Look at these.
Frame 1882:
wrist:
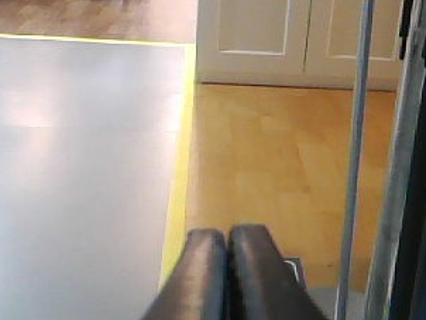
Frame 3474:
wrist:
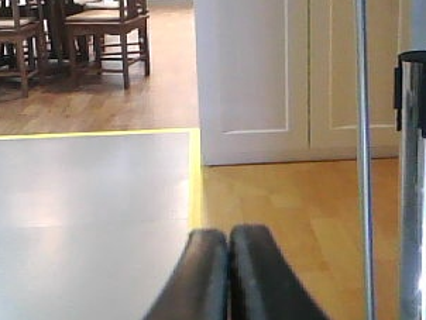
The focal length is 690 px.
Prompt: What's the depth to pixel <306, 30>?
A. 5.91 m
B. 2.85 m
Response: B.

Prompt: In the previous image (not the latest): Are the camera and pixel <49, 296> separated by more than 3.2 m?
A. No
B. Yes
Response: A.

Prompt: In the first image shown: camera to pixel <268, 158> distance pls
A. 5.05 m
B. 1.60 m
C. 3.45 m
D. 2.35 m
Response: D.

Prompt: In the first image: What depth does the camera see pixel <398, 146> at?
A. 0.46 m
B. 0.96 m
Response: B.

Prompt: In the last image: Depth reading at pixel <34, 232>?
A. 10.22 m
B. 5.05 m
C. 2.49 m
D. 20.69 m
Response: C.

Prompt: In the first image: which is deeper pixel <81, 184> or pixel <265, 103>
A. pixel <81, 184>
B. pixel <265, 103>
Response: B.

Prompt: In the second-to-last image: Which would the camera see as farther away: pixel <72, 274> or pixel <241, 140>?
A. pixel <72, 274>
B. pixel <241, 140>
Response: B.

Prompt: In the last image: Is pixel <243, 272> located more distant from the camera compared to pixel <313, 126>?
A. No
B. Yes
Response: A.

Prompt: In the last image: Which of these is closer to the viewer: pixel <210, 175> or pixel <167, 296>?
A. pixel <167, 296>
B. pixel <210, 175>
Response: A.

